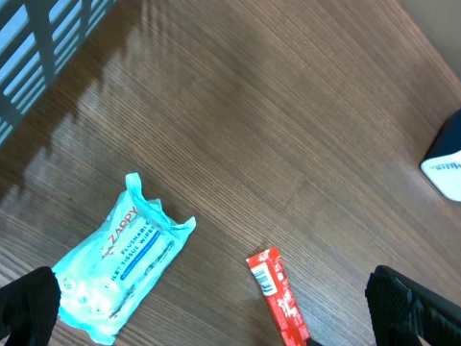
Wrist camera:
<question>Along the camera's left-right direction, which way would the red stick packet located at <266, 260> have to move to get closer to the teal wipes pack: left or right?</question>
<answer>left</answer>
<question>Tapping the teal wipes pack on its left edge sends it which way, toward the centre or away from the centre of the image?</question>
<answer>toward the centre</answer>
